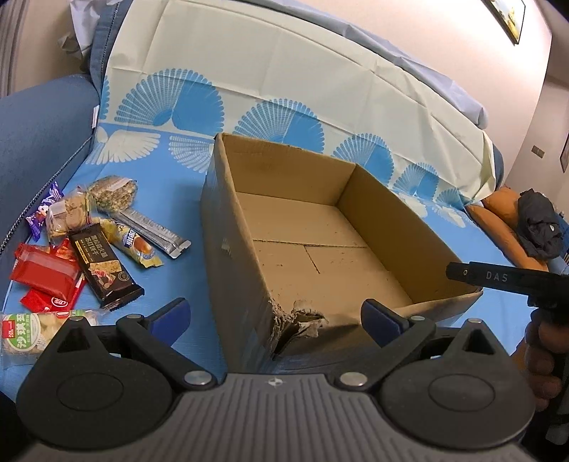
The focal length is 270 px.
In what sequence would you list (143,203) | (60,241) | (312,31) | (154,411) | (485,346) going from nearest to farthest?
1. (154,411)
2. (485,346)
3. (60,241)
4. (143,203)
5. (312,31)

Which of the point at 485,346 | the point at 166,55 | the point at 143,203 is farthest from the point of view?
the point at 166,55

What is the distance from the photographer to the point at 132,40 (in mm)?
422

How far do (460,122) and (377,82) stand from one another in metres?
0.430

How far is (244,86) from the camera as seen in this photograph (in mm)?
558

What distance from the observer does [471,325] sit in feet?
0.249

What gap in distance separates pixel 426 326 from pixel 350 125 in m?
0.697

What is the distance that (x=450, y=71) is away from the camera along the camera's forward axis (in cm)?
72.0

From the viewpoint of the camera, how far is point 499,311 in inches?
12.23

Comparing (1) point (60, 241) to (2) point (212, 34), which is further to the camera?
(2) point (212, 34)

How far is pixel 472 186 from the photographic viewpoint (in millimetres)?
891

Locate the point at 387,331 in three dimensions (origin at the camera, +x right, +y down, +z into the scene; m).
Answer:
(0.047, 0.041, 0.103)

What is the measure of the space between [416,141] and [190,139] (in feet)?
2.266

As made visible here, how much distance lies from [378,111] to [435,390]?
2.588 ft

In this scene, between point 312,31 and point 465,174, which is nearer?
point 312,31

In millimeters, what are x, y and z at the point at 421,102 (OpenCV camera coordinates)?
(474, -444, 692)

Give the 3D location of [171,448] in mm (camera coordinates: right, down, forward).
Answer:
(-20, 40, 35)

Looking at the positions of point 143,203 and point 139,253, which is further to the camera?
point 143,203

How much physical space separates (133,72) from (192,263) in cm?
52.0

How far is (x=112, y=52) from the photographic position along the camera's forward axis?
41.5 centimetres

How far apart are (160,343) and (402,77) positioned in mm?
887

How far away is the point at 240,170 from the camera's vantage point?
1.241 ft

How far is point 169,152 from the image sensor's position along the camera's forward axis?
1.561ft
